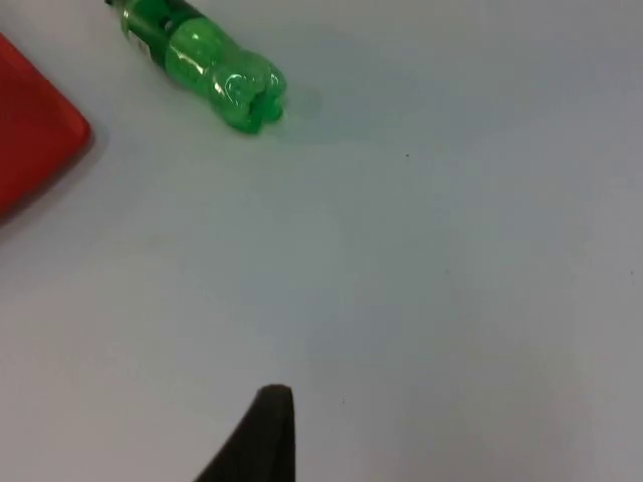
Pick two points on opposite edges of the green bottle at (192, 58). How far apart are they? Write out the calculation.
Real size ≈ 5.8 cm
Opposite edges: (175, 80), (218, 27)
Apparent size = √((218 − 175)² + (80 − 27)²) = 68 px
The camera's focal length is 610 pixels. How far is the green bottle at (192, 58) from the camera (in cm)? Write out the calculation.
Depth = focal length × real size / apparent size = 610 × 5.8 / 68 = 52.0 cm
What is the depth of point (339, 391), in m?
0.40
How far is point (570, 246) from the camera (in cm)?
44.1
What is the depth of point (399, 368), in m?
0.40
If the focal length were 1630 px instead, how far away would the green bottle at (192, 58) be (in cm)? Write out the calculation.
Depth = focal length × real size / apparent size = 1630 × 5.8 / 68 = 139.0 cm
